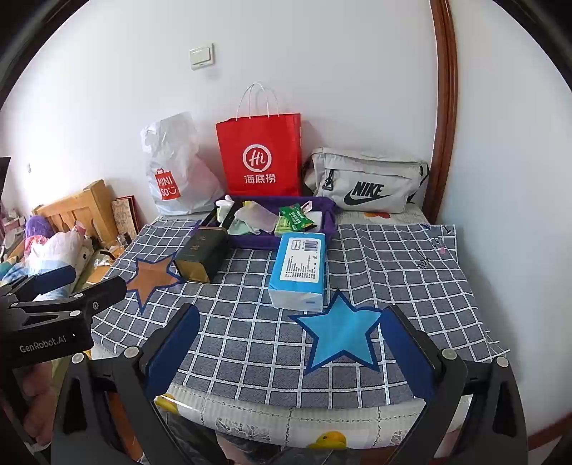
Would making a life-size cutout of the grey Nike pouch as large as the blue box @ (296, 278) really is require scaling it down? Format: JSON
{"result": "yes"}
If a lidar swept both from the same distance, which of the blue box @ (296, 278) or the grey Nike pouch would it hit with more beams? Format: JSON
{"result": "the grey Nike pouch"}
